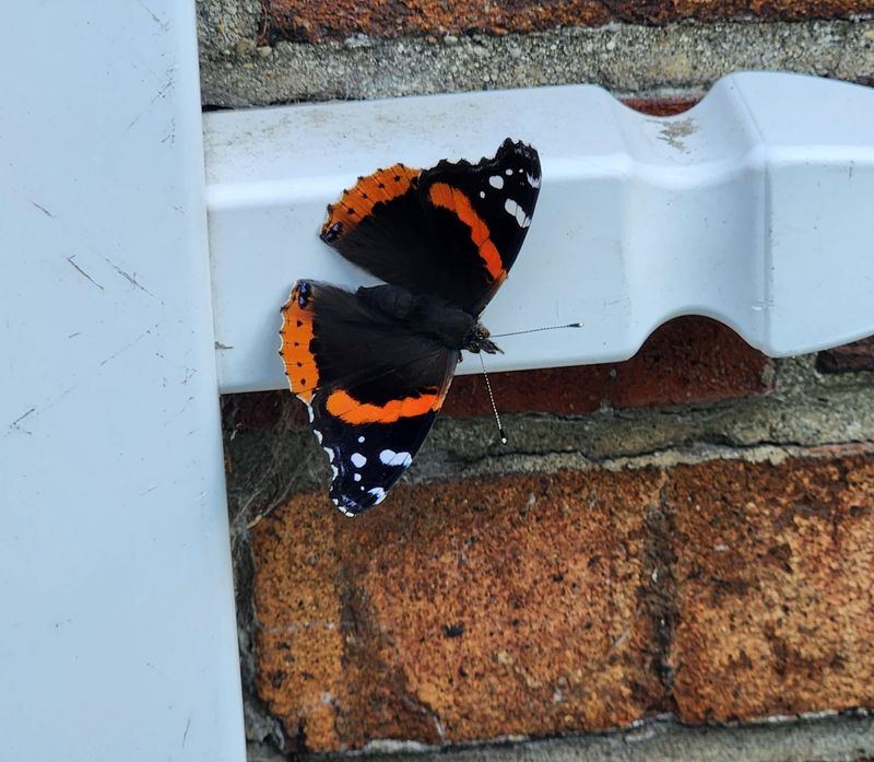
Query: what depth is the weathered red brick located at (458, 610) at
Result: 337mm
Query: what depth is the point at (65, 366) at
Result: 284mm
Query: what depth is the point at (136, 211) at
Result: 285mm
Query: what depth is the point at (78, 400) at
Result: 285mm
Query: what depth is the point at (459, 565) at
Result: 336mm
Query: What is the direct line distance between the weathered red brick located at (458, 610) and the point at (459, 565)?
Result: 11mm
